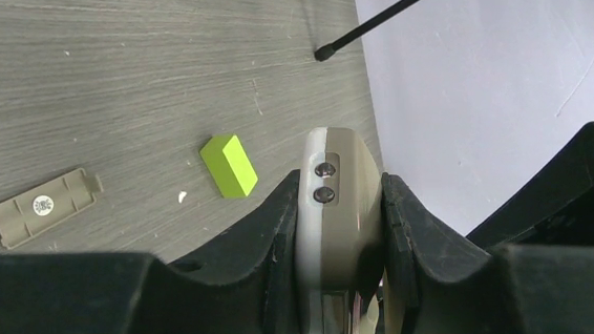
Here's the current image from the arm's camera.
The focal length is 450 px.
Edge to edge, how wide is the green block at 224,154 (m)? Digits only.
0.034

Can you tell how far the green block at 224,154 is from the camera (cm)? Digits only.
36.9

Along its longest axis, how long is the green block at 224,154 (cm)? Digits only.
5.7

